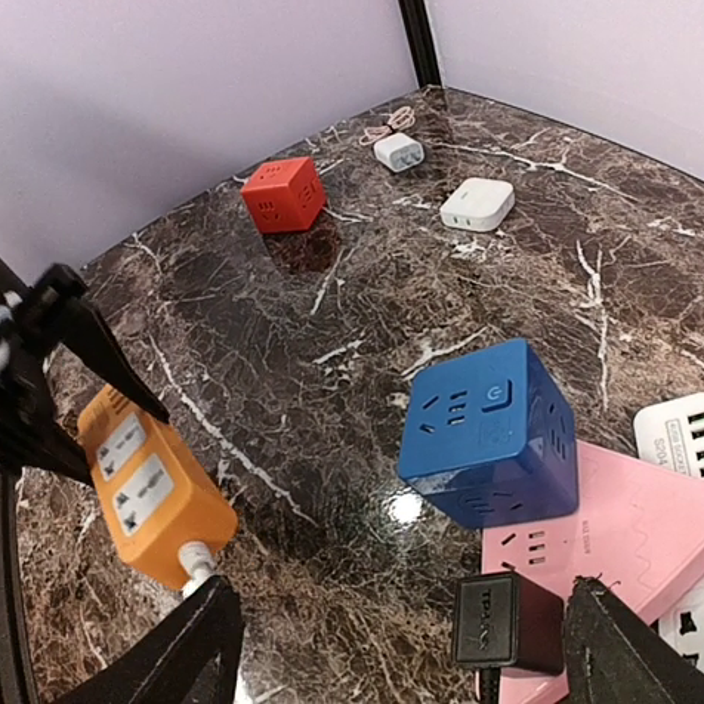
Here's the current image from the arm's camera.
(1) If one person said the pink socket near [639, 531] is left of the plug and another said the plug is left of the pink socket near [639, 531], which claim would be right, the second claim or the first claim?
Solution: the second claim
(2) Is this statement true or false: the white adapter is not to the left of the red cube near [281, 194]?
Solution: true
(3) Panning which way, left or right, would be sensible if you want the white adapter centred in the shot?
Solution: right
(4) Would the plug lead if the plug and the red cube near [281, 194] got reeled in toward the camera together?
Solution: yes
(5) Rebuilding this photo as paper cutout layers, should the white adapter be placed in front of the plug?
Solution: no
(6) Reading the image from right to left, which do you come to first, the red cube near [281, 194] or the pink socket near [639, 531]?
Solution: the pink socket
